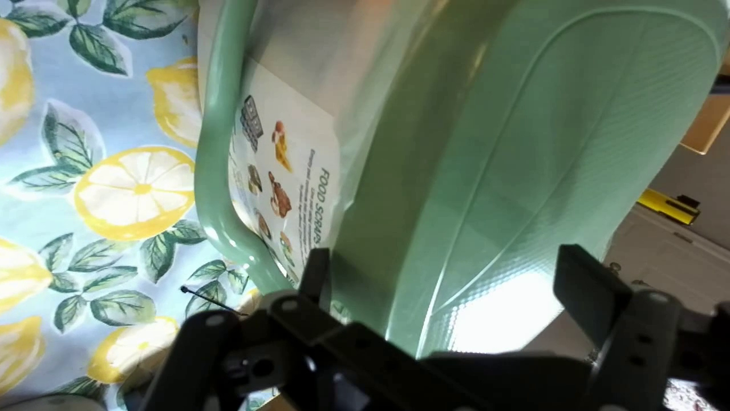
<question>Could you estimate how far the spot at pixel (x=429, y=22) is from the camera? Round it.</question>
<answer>12 cm.</answer>
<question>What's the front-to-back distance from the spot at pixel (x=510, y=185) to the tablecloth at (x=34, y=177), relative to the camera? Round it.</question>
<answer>10 cm.</answer>
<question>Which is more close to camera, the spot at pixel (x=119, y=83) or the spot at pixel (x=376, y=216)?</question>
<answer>The spot at pixel (x=376, y=216).</answer>
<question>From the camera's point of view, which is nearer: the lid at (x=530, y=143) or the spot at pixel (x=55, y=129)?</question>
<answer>The lid at (x=530, y=143).</answer>
